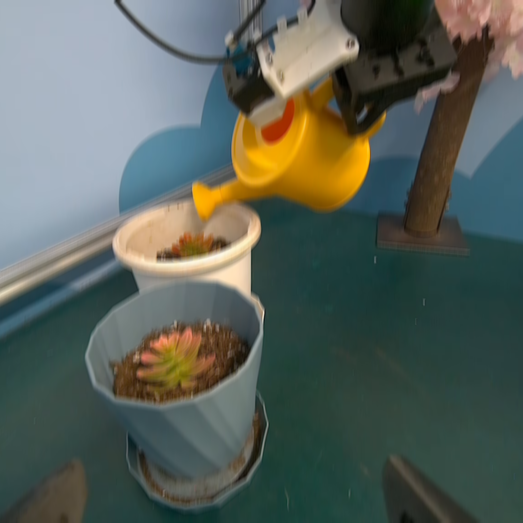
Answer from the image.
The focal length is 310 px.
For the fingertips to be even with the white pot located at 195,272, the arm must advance 209mm.
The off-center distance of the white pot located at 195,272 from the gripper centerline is 38mm left.
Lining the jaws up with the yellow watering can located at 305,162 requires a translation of 63mm right and 58mm up.
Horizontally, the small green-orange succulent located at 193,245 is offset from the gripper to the left.
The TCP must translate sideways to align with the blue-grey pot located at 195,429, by 26mm left.
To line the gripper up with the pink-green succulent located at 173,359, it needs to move 49mm left.
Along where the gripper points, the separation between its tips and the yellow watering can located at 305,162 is 227mm.
